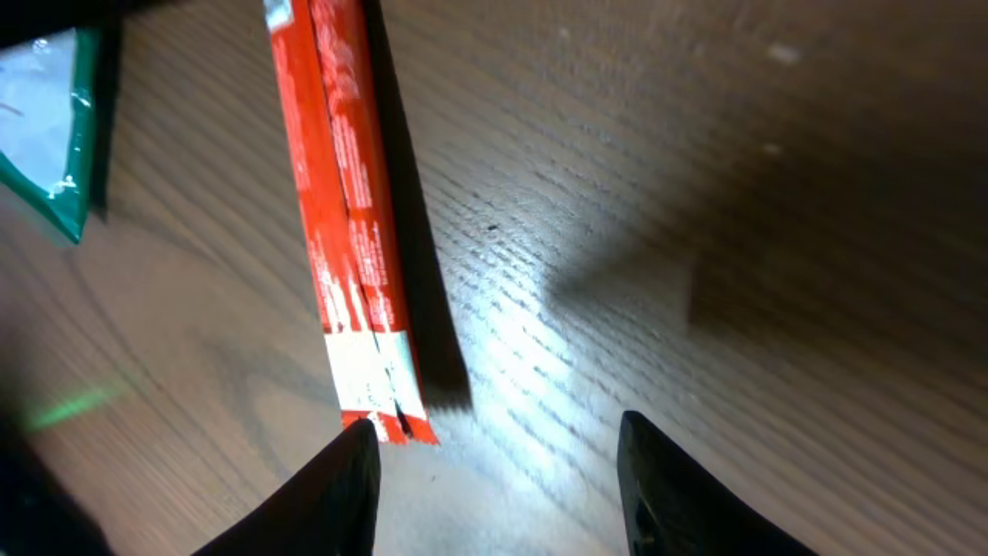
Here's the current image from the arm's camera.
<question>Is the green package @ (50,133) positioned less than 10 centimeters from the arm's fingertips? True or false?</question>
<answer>false</answer>
